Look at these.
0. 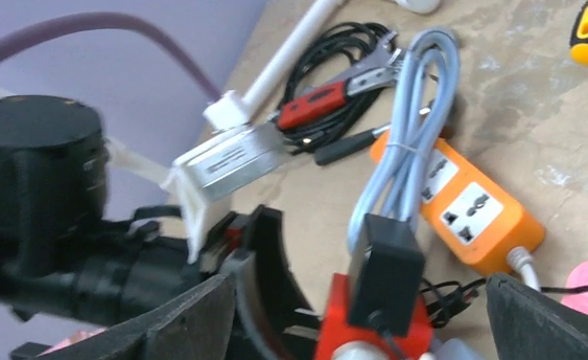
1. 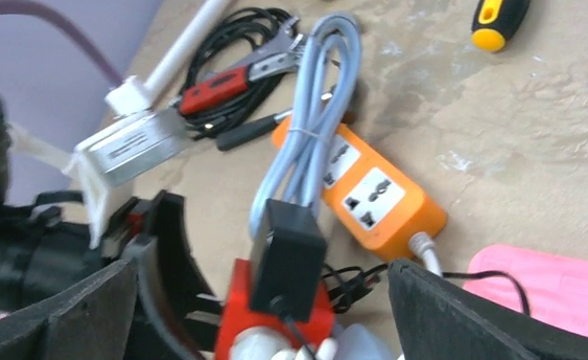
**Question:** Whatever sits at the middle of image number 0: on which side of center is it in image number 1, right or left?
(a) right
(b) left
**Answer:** b

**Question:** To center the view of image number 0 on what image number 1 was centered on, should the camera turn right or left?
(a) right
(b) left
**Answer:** a

